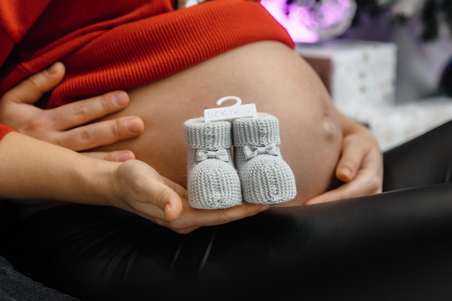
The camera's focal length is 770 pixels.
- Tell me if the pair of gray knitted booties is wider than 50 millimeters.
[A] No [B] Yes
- B
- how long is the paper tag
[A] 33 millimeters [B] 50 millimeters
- B
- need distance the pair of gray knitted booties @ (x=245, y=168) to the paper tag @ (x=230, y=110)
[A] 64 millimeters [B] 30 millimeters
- A
